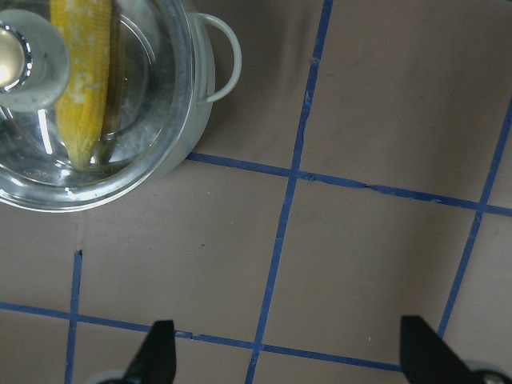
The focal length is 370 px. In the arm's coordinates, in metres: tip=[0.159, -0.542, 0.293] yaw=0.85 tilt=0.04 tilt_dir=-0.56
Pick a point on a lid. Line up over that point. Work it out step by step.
Lid: pixel (97, 78)
Going straight down, the gripper lands at: (266, 202)
Gap right in the picture ≈ -0.156 m
Gap up in the picture ≈ 0.137 m
Picture right, in the arm's axes = (cos(yaw), sin(yaw)) = (cos(0.85), sin(0.85)) = (0.660, 0.751)
Picture up, in the arm's axes = (-sin(yaw), cos(yaw)) = (-0.751, 0.660)
Move = gap right · picture right + gap up · picture up = -0.156 · (0.660, 0.751) + 0.137 · (-0.751, 0.660) = (-0.206, -0.027) m
New position = tip + move = (0.159, -0.542) + (-0.206, -0.027) = (-0.047, -0.569) m
Length of the move = √((-0.206)² + (-0.027)²) = 0.208 m
Already lined up (within 0.02 m)? 0.208 ≥ 0.02, so no
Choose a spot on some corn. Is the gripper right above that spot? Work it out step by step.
Corn: pixel (82, 20)
Going straight down, the gripper lands at: (266, 202)
Gap right in the picture ≈ -0.160 m
Gap up in the picture ≈ 0.185 m
Picture right, in the arm's axes = (cos(yaw), sin(yaw)) = (cos(0.85), sin(0.85)) = (0.660, 0.751)
Picture up, in the arm's axes = (-sin(yaw), cos(yaw)) = (-0.751, 0.660)
Move = gap right · picture right + gap up · picture up = -0.160 · (0.660, 0.751) + 0.185 · (-0.751, 0.660) = (-0.245, 0.002) m
New position = tip + move = (0.159, -0.542) + (-0.245, 0.002) = (-0.086, -0.540) m
Length of the move = √((-0.245)² + 0.002²) = 0.245 m
Lined up (within 0.02 m)? 0.245 ≥ 0.02, so no
